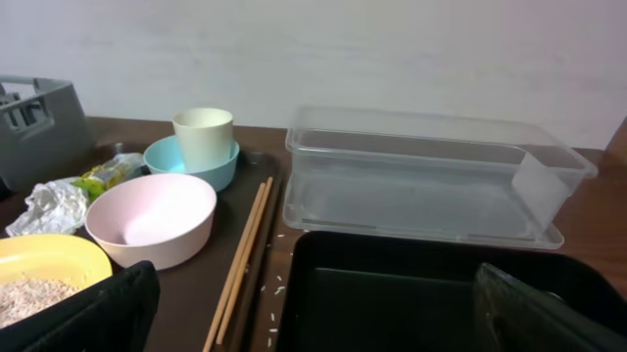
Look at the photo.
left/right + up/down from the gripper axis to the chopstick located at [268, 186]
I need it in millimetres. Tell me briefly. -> The gripper should go 58 millimeters left and 120 millimeters down.
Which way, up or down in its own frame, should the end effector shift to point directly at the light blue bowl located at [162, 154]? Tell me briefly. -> Move down.
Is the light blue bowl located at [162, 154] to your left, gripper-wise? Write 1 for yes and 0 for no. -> 1
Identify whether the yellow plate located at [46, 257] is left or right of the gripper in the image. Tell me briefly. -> Hmm, left.
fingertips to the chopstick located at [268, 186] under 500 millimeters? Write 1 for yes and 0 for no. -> 1
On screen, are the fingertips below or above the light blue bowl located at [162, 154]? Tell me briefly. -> The fingertips appear below the light blue bowl located at [162, 154] in the camera image.
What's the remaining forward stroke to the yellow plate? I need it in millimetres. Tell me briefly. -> Around 165 millimeters forward.
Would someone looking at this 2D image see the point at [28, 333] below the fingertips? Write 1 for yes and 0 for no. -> 1.
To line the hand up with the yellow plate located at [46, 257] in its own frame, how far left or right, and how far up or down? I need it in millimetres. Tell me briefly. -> Go 252 millimeters left and 125 millimeters down.
